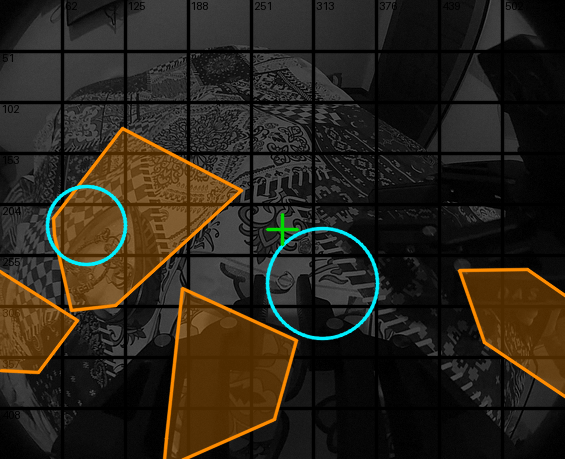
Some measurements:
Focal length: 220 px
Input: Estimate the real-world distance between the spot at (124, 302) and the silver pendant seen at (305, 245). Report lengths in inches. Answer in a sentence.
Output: The distance separating the spot at (124, 302) and the silver pendant seen at (305, 245) is roughly 5.2 in.
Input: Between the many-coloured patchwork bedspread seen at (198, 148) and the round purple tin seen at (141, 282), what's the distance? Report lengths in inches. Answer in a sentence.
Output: Measured in 3D, the distance from the many-coloured patchwork bedspread seen at (198, 148) to the round purple tin seen at (141, 282) is 6.1 in.
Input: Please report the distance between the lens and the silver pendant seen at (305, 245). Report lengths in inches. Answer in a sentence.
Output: The z-distance from the camera to the silver pendant seen at (305, 245) is 5.4 in.
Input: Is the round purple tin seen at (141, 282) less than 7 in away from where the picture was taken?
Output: Yes.
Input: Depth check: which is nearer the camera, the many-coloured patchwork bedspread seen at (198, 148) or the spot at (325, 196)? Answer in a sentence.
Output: Out of the many-coloured patchwork bedspread seen at (198, 148) and the spot at (325, 196), closest to the camera is the spot at (325, 196).
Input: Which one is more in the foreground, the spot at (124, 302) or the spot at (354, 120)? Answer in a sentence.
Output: Weighing the spot at (124, 302) against the spot at (354, 120) for camera distance, the nearer is the spot at (124, 302).
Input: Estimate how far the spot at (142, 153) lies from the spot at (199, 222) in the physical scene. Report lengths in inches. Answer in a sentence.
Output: The spot at (199, 222) and the spot at (142, 153) sit about 5.6 in from each other.
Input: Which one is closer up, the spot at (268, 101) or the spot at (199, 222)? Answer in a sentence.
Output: Comparing how far the spot at (268, 101) and the spot at (199, 222) are from the camera, the nearer is the spot at (199, 222).
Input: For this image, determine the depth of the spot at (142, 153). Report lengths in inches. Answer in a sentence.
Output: From the viewpoint of this photo, the spot at (142, 153) is 8.3 in away.
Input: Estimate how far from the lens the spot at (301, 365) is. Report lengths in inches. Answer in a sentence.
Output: The range from the camera to the spot at (301, 365) is 3.7 in.
